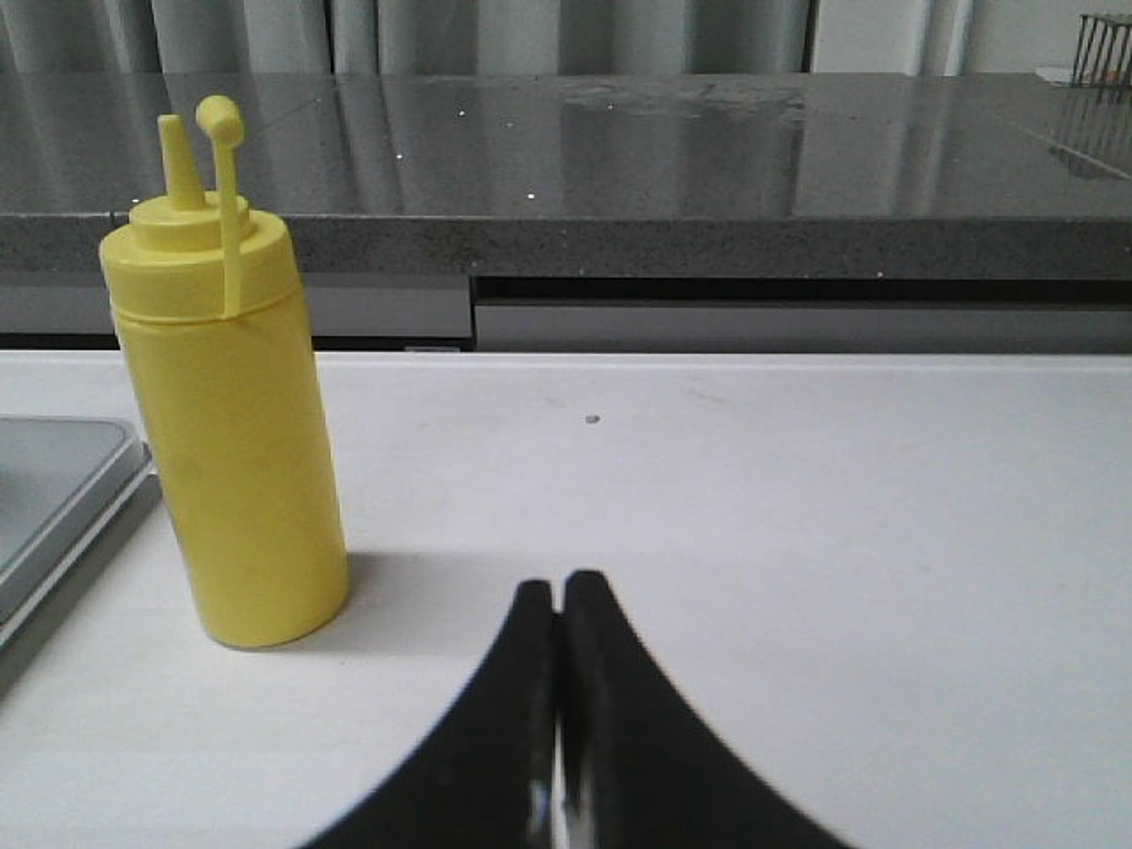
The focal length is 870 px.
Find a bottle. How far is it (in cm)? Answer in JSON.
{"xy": [202, 275], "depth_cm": 27.7}
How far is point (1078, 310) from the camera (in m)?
0.580
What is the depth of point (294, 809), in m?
0.286
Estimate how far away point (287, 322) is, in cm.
30.0
